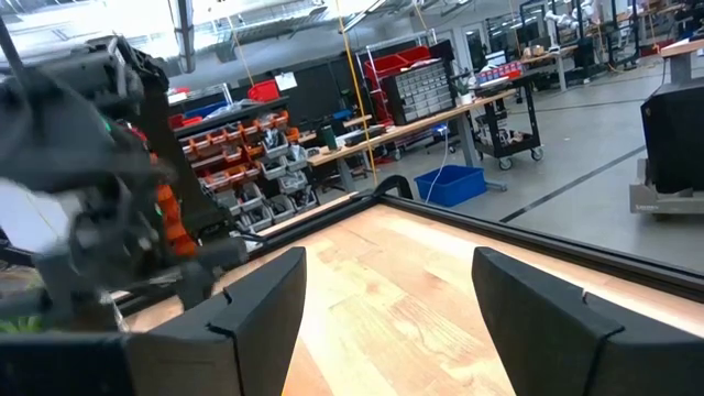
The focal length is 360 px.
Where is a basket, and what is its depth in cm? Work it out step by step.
Pixel: (460, 185)
Endpoints: (421, 196), (483, 173)
Apparent size = sqrt((483 - 421)^2 + (196 - 173)^2) = 66 px
Real size: about 53.5 cm
Distance = focal length * real size / apparent size = 360 * 53.5 / 66 = 291.8 cm
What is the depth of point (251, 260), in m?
0.724
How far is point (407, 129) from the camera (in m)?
2.590
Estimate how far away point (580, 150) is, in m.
3.190
